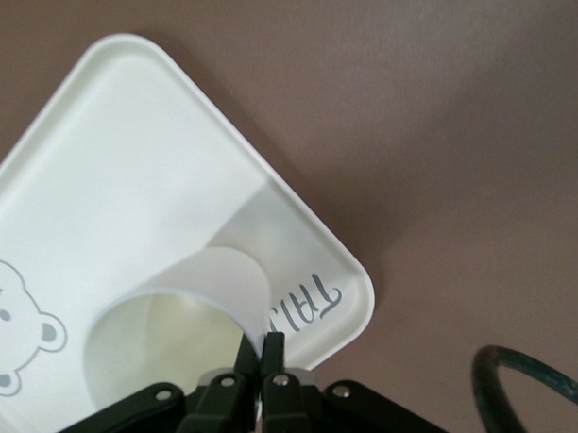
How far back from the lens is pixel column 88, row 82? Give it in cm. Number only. 20.8
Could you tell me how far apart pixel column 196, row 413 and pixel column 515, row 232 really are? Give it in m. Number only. 0.189
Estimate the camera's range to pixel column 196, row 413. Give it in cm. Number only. 9.5
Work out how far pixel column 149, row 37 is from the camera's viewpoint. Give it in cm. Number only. 20.5
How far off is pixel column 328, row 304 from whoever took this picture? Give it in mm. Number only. 221
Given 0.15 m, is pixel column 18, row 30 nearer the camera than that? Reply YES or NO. NO
